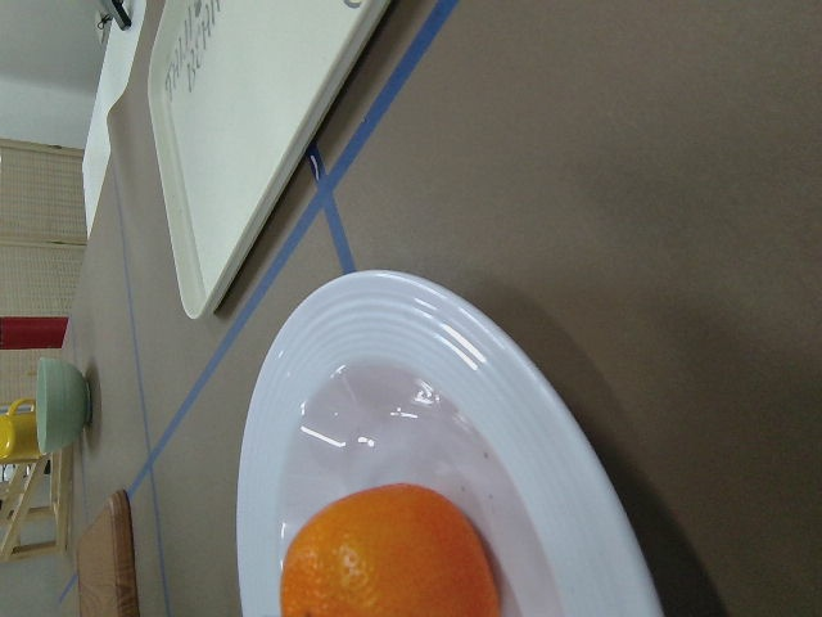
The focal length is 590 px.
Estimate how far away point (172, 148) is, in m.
0.499
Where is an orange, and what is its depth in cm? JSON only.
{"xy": [392, 554], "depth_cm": 16.9}
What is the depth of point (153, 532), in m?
0.555
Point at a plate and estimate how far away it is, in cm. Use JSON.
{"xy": [387, 302], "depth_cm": 18.8}
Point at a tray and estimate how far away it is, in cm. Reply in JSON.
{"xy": [245, 116], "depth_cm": 37.1}
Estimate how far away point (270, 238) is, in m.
0.345
